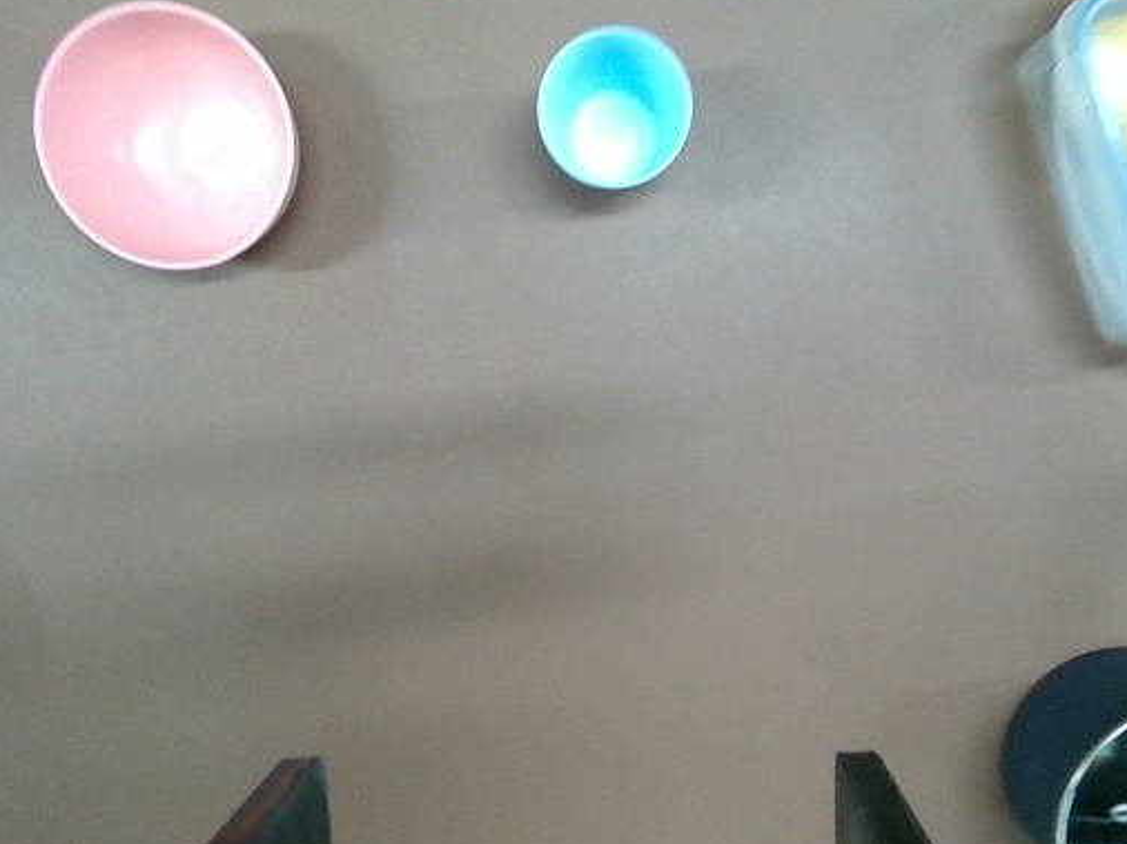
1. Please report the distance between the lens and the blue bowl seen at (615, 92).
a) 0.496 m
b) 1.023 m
a
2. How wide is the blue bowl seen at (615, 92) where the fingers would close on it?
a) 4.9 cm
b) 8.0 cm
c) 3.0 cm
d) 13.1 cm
b
